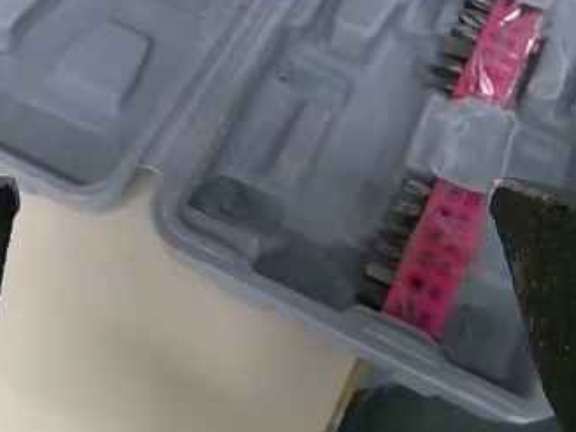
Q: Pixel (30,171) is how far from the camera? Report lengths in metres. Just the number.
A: 0.188
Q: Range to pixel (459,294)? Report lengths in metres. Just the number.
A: 0.207
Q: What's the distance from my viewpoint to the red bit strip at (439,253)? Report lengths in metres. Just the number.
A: 0.202
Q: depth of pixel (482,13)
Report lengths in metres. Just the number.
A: 0.245
